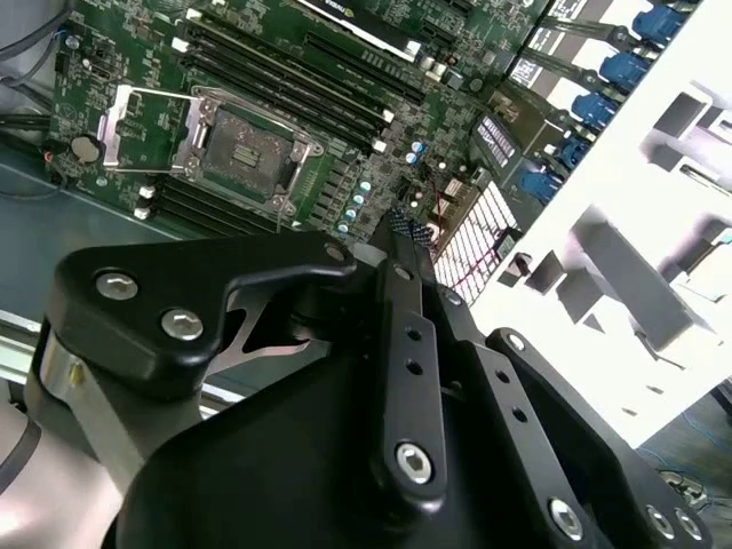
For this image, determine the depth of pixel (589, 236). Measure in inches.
~15.4 inches

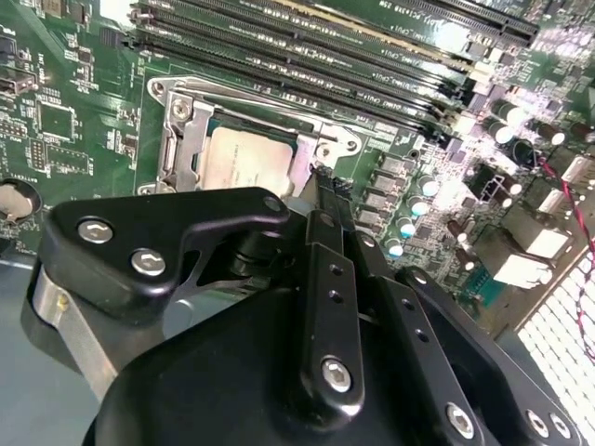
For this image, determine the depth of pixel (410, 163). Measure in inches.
~7.3 inches

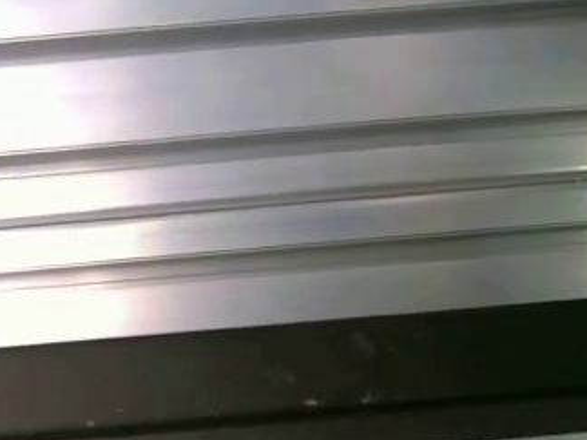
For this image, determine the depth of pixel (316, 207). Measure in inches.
~9.8 inches

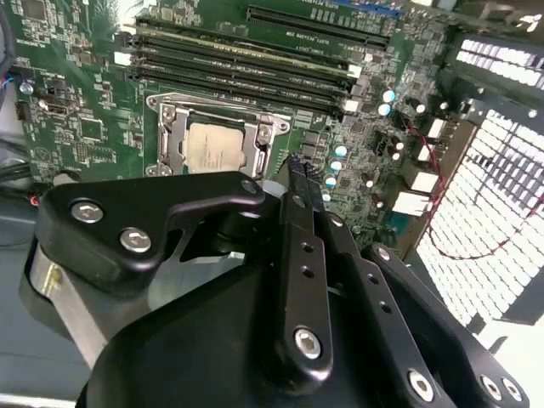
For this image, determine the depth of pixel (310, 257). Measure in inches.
~3.5 inches

